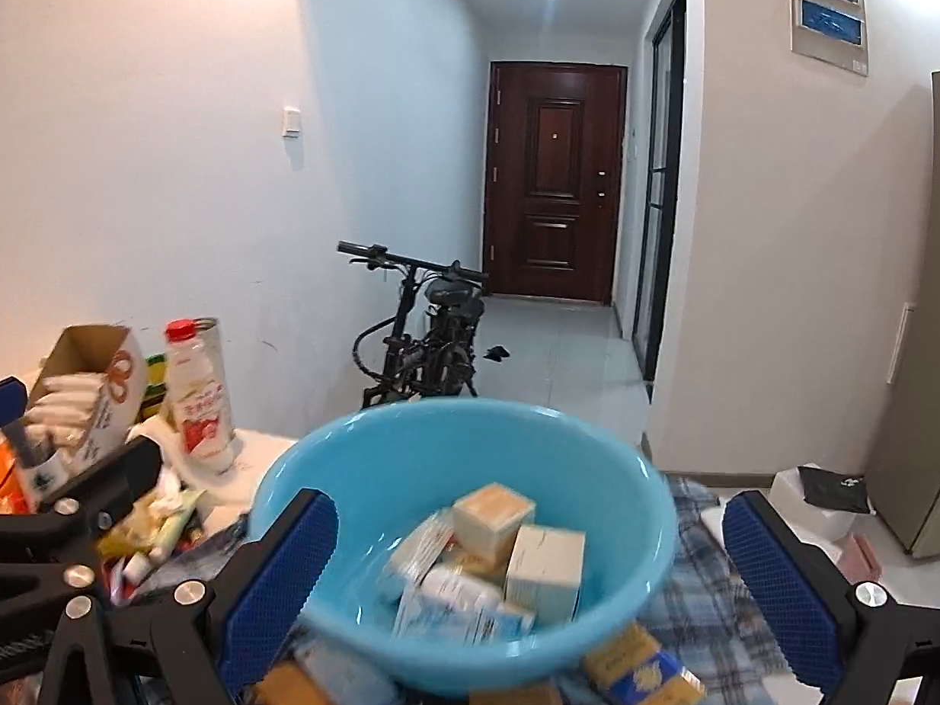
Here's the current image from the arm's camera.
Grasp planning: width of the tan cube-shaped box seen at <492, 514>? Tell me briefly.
Looks like 0.057 m.
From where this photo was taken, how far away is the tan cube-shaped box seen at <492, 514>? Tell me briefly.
Roughly 0.367 m from the viewpoint.
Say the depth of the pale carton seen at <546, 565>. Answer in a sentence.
I'd say 0.325 m.
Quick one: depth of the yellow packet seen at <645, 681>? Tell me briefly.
0.263 m or so.
